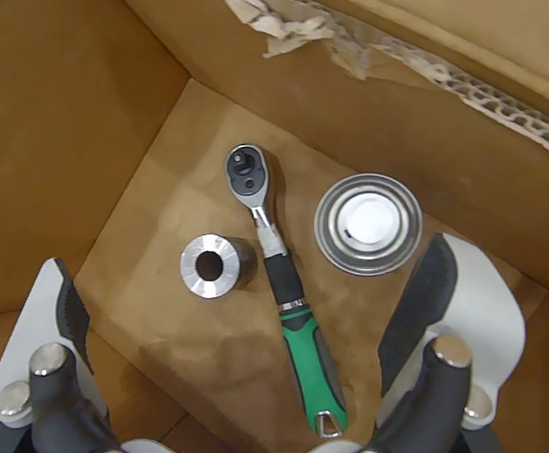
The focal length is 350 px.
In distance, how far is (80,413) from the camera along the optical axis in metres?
0.070

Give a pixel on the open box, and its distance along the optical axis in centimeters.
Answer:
(42,93), 17.5 centimeters

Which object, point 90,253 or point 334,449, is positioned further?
point 90,253

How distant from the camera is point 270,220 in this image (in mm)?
236

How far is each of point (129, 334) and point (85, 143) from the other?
0.484 feet

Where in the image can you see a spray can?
[366, 223]

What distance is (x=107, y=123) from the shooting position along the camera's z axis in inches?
8.76

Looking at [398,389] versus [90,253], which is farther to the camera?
[90,253]

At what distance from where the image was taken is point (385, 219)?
14.4cm

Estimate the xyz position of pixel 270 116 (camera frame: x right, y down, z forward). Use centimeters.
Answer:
(-0.4, -7.1, 23.9)

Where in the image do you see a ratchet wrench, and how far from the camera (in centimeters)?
(281, 281), 23.2 centimeters

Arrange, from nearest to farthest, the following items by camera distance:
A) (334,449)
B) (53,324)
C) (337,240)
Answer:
(334,449)
(53,324)
(337,240)

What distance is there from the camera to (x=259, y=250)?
0.253 metres

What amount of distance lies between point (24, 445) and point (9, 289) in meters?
0.212

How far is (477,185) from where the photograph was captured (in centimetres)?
13.8

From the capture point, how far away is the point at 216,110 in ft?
0.864

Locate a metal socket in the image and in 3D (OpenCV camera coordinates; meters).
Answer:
(216, 266), at (-0.038, 0.028, 0.224)

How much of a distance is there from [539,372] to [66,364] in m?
0.216

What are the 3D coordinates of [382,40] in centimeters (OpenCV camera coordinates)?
(2.8, -4.7, 9.1)

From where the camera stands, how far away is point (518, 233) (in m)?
0.160

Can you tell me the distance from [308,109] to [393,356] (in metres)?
0.125
